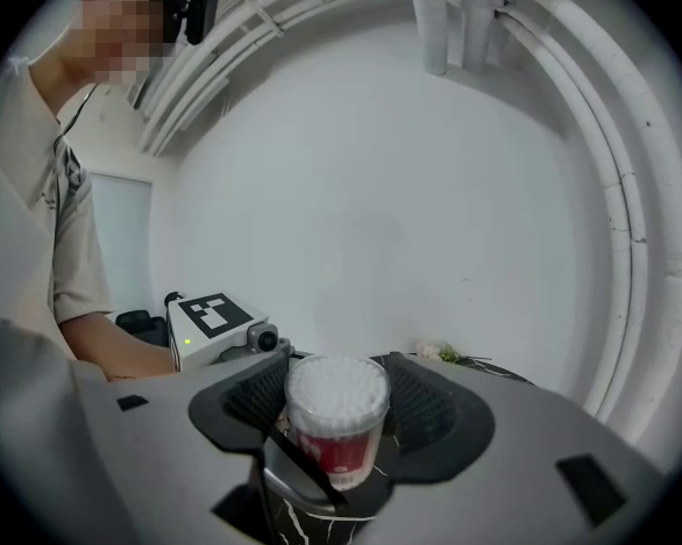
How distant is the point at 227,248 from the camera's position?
1131mm

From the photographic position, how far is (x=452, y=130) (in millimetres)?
544

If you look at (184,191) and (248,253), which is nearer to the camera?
(248,253)

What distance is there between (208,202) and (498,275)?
195.8 centimetres

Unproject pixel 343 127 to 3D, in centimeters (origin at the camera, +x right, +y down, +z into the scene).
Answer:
(1.9, -72.8, 72.5)

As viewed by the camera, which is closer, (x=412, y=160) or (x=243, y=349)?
(x=243, y=349)

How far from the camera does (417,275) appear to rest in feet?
2.209

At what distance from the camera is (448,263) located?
62.2 centimetres

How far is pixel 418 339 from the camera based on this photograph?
0.689 meters

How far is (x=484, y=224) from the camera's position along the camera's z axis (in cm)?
55.2

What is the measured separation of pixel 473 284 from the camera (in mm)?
590

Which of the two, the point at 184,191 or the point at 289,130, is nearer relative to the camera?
the point at 289,130

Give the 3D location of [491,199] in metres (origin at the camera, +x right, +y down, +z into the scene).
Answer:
(0.584, -0.278, 0.528)

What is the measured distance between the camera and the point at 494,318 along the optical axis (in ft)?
1.844

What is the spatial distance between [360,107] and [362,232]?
66.3 centimetres

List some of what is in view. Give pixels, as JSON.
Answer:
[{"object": "lid", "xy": [336, 386]}]

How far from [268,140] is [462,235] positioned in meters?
1.229

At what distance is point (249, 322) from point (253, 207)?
1073 millimetres
